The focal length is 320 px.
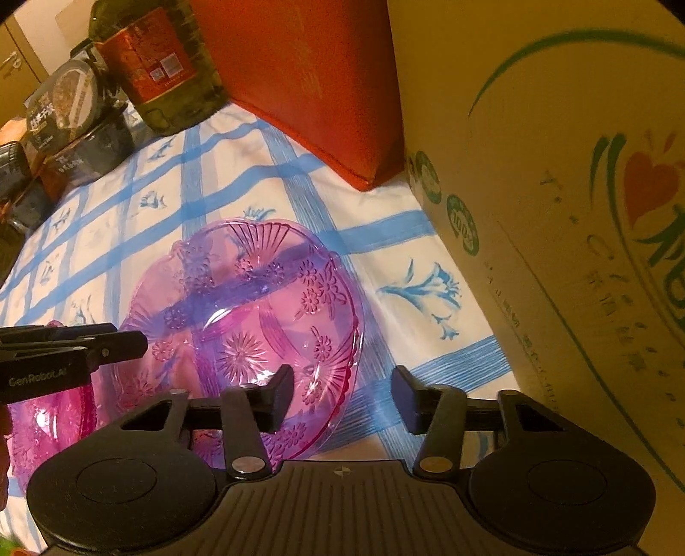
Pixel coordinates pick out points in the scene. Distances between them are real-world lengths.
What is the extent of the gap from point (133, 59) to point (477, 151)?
1.518 ft

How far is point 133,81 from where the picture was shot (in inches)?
12.39

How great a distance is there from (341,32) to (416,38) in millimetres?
55

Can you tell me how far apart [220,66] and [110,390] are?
0.419 metres

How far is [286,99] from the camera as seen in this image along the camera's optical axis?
10.48 inches

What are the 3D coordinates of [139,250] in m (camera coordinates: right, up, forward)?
(-0.218, 0.050, 0.295)

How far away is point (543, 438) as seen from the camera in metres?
0.059

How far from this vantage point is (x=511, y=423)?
0.068 meters

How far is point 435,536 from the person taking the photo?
0.038 metres

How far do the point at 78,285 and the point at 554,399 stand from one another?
18.34 inches

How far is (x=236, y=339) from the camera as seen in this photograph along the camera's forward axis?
0.751ft

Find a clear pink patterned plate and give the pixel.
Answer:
[257,308]

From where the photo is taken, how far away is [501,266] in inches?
6.16

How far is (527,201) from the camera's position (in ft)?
0.354

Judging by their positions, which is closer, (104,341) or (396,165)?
(104,341)

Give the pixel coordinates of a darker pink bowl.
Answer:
[47, 424]

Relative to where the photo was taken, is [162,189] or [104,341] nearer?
[104,341]

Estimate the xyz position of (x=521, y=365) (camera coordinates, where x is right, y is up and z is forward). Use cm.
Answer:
(10.8, -4.1, 16.7)

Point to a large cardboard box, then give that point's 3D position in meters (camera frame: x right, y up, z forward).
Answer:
(578, 214), at (0.077, 0.027, 0.080)

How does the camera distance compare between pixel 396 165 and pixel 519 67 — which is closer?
pixel 519 67
